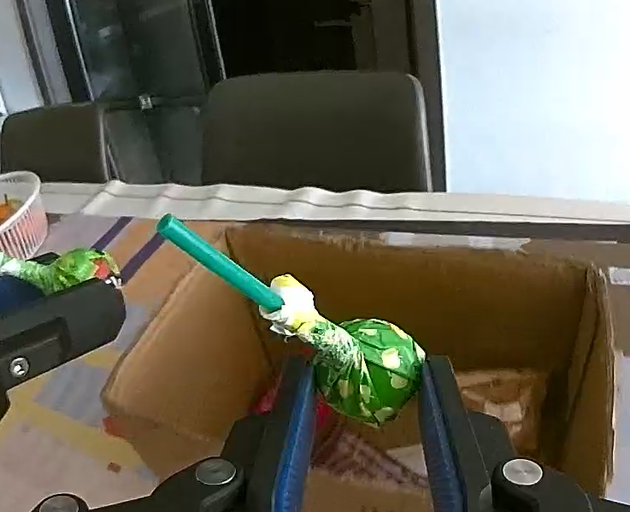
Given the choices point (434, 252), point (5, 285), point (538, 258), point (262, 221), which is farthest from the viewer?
point (262, 221)

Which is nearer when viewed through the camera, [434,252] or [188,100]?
[434,252]

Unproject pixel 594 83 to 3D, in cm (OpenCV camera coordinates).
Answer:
(69.2, -42.9, 113.1)

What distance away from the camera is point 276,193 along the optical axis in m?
0.696

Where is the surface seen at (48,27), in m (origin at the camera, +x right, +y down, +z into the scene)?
(-1.070, -0.870, 1.742)

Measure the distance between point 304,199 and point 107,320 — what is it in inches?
21.35

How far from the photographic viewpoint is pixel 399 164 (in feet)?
2.405

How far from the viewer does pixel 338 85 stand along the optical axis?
748 mm

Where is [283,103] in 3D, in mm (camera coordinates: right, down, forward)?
(-51, -232, 784)

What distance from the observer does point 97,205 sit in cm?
76.8

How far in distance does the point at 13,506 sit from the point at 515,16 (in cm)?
131.4

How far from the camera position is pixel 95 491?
359 millimetres

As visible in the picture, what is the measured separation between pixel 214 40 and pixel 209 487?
5.528ft

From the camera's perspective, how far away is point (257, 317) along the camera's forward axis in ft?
1.247

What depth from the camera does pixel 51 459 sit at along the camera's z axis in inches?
15.26

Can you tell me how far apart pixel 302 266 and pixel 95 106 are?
713 mm

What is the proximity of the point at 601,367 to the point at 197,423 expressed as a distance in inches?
9.31

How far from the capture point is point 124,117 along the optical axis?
193.0cm

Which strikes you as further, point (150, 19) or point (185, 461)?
point (150, 19)

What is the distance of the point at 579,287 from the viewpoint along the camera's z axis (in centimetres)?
26.1

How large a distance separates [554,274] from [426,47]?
112.6 cm

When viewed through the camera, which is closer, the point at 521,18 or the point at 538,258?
the point at 538,258

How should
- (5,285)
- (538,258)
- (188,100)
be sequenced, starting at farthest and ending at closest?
(188,100) → (538,258) → (5,285)
